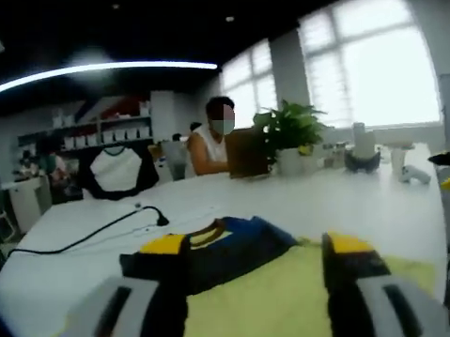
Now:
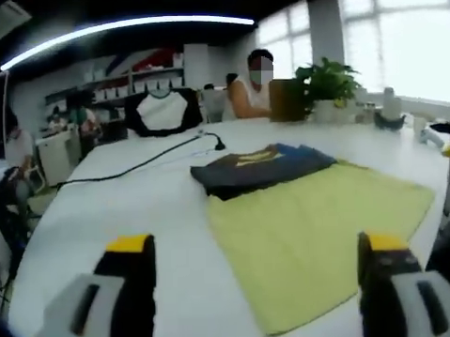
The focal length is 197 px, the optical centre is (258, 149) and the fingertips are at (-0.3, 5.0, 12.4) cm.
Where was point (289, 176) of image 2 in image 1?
[238, 268]
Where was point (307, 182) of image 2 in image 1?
[262, 276]
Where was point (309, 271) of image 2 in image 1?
out of view
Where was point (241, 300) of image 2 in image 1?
out of view
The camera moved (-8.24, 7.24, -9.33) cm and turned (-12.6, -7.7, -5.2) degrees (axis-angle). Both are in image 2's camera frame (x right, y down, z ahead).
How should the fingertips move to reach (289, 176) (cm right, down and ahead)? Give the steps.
In image 1: (238, 268)
Lens distortion: too large to triangulate
Depth ≈ 38.3 cm
Right of the camera ≈ 6.2 cm
Down from the camera ≈ 5.3 cm
From the fingertips = (right, down, depth) − fingertips = (6.2, 5.3, 38.3) − (-0.3, 5.0, 12.4) = (6.5, 0.3, 25.9) cm
Would the fingertips close on that exact spot? no
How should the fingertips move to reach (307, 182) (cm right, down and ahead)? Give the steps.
In image 1: (262, 276)
Lens distortion: too large to triangulate
Depth ≈ 36.4 cm
Right of the camera ≈ 9.4 cm
Down from the camera ≈ 6.4 cm
From the fingertips = (right, down, depth) − fingertips = (9.4, 6.4, 36.4) − (-0.3, 5.0, 12.4) = (9.7, 1.4, 24.0) cm
Would the fingertips close on that exact spot? no
